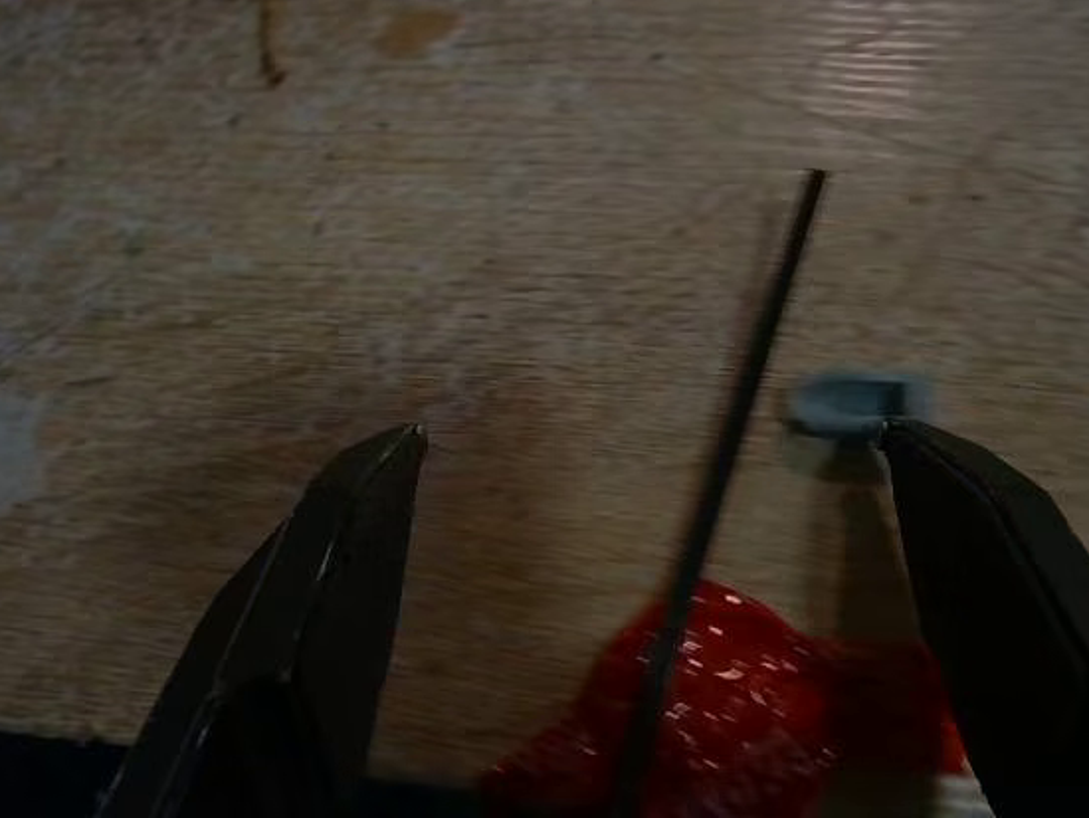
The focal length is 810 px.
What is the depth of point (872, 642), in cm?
10.0
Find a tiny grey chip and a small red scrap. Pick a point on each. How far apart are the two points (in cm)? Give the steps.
Tiny grey chip: pixel (854, 405), depth ≈ 11.7 cm
Small red scrap: pixel (751, 710), depth ≈ 9.6 cm
Difference across the image ≈ 3.9 cm
Depth difference = 11.7 - 9.6 = 2.1 cm
Straight-line distance = sqrt(difference across the image^2 + depth difference^2) = sqrt(3.9^2 + 2.1^2) = 4.4 cm
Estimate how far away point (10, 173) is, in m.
0.147
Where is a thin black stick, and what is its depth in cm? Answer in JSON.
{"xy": [733, 434], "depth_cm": 11.7}
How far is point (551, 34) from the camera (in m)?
0.149
